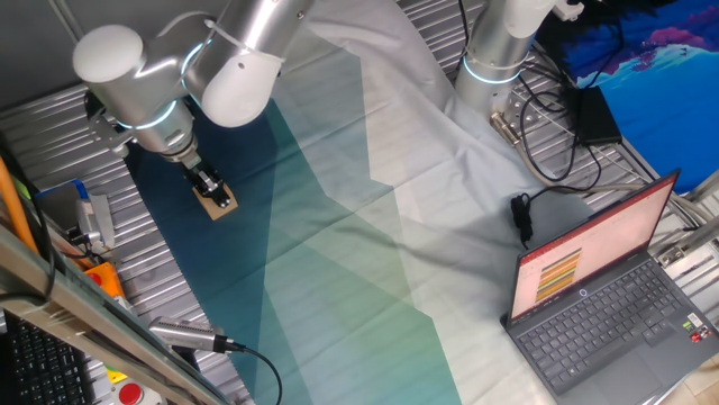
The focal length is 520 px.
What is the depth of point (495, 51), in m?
1.007
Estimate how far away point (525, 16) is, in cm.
92.0
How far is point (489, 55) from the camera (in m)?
1.022
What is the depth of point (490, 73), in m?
1.060
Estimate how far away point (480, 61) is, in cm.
104.6
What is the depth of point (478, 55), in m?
1.041
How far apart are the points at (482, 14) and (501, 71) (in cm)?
12.6
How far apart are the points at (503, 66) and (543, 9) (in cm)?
14.1
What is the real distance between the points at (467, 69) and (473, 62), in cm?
3.1
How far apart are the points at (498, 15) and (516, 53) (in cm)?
10.5
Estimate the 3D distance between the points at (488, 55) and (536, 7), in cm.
13.7
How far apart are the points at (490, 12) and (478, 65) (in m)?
0.124
